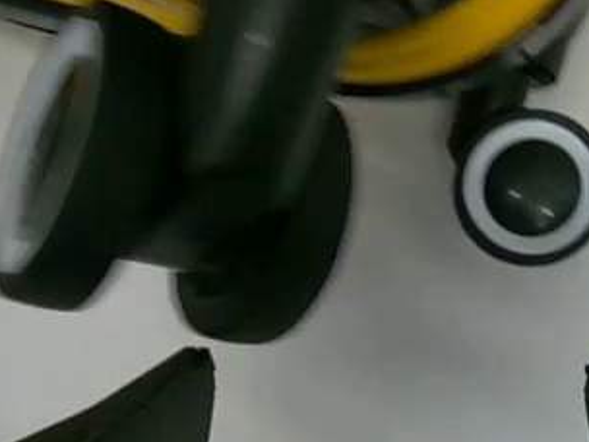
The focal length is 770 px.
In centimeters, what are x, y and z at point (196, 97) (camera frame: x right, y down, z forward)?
(-1.8, -2.3, 15.1)

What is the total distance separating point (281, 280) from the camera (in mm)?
172

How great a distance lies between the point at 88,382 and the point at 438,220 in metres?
0.180

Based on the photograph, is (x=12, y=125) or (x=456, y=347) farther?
(x=12, y=125)

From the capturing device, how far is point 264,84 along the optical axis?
148 mm

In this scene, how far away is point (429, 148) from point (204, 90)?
0.178 meters

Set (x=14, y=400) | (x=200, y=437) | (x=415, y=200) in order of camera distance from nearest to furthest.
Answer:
(x=200, y=437)
(x=415, y=200)
(x=14, y=400)

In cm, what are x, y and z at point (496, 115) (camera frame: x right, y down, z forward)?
(7.2, -3.8, 26.7)

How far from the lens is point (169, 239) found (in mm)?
158

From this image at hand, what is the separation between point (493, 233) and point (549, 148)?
0.035m

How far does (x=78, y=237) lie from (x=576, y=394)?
0.210 m

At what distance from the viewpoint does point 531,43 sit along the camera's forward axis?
0.232m

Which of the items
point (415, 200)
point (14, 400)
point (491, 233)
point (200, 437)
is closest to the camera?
point (200, 437)

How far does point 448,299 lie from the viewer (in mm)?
304

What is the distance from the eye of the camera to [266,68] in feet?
0.484

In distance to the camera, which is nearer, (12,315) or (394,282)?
(394,282)

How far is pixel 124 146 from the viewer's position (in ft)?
0.481

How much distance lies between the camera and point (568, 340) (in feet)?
0.932

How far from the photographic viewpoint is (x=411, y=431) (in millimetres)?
305

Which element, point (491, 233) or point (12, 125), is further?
point (12, 125)

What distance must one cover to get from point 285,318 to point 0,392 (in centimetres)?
25.5

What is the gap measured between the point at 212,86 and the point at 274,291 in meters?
0.049

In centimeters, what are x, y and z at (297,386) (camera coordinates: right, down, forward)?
(0.2, 7.1, 32.6)
